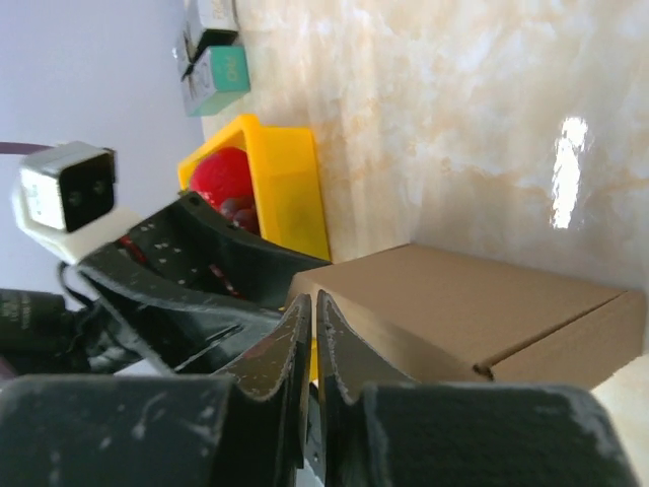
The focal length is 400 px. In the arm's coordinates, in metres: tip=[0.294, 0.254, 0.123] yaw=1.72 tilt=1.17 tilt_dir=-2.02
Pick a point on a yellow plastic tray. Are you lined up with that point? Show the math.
Yellow plastic tray: at (282, 161)
Spot straight below the gripper: (471, 265)
Gap right in the image ~ -0.184 m
Gap up in the image ~ 0.029 m
Image right, in the arm's axes = (cos(yaw), sin(yaw)) = (cos(1.72), sin(1.72)) = (-0.149, 0.989)
Image up, in the arm's axes = (-sin(yaw), cos(yaw)) = (-0.989, -0.149)
Move = gap right * image right + gap up * image up = -0.184 * (-0.149, 0.989) + 0.029 * (-0.989, -0.149) = (-0.001, -0.186) m
New position = tip + move = (0.294, 0.254) + (-0.001, -0.186) = (0.293, 0.068) m
Distance to move = sqrt((-0.001)**2 + (-0.186)**2) = 0.186 m
Lined up (within 0.02 m)? 0.186 >= 0.02, so no
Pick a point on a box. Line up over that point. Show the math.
Box: at (447, 315)
Spot straight below the gripper: (471, 265)
Gap right in the image ~ 0.029 m, after correcting for the viewing angle (in raw pixels, the point is left of the landing spot)
Gap up in the image ~ -0.001 m
Image right, in the arm's axes = (cos(yaw), sin(yaw)) = (cos(1.72), sin(1.72)) = (-0.149, 0.989)
Image up, in the arm's axes = (-sin(yaw), cos(yaw)) = (-0.989, -0.149)
Move = gap right * image right + gap up * image up = 0.029 * (-0.149, 0.989) + (-0.001) * (-0.989, -0.149) = (-0.003, 0.029) m
New position = tip + move = (0.294, 0.254) + (-0.003, 0.029) = (0.291, 0.283) m
Distance to move = sqrt((-0.003)**2 + 0.029**2) = 0.029 m
Lined up to begin with (within 0.02 m)? 0.029 >= 0.02, so no
